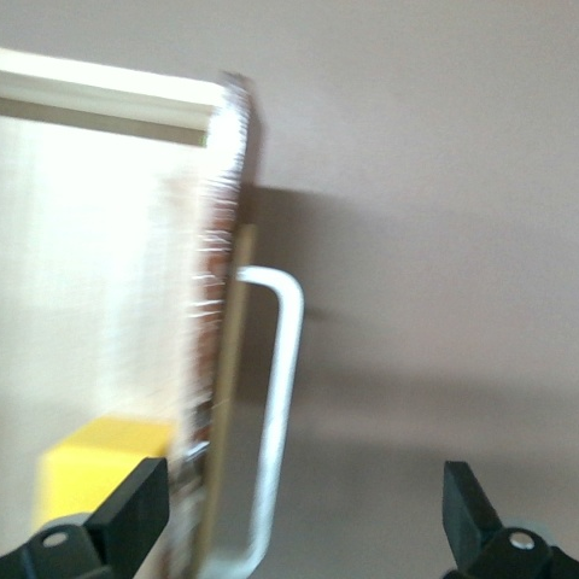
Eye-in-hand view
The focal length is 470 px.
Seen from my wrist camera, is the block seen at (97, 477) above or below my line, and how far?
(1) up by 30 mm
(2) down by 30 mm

2

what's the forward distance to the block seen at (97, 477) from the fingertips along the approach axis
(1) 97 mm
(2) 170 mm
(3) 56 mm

3

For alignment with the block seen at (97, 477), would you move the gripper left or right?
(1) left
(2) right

1

